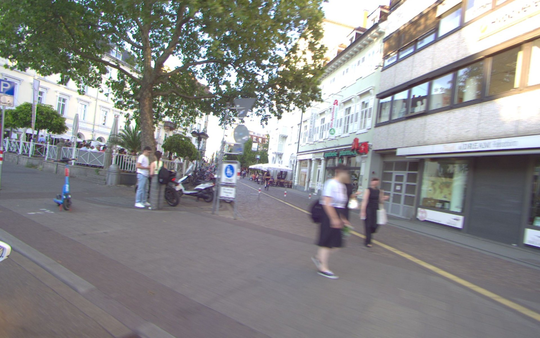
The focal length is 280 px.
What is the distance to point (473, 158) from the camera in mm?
11072

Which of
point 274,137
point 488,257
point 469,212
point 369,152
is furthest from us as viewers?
point 274,137

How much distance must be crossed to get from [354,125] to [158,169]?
623 inches

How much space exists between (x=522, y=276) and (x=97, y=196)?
1149 cm

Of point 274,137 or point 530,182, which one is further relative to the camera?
point 274,137

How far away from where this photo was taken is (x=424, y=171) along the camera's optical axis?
13.5 meters

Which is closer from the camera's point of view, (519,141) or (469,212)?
(519,141)

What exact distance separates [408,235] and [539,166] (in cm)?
541

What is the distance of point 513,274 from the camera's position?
5652mm

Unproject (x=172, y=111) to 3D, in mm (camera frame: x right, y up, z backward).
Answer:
(-7116, 4533, -19978)

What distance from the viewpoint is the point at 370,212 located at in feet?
22.3

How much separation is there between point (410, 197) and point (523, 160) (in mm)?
5595

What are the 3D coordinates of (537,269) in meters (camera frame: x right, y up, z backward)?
(6.25, -2.08, -6.50)

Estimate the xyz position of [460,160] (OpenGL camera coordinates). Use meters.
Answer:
(7.92, 0.67, -11.60)

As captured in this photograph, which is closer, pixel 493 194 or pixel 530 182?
pixel 530 182

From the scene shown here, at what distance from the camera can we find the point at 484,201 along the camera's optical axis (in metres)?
10.5

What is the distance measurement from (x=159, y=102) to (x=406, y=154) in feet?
50.9

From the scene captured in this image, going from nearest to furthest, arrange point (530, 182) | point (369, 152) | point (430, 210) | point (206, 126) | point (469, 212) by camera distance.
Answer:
point (530, 182) → point (469, 212) → point (430, 210) → point (369, 152) → point (206, 126)

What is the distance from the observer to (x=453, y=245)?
8299 millimetres

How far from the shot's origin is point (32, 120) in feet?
59.0

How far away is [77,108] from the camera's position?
38.8 metres

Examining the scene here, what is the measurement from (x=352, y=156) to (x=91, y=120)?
3909 cm

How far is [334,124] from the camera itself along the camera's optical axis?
22.5 m
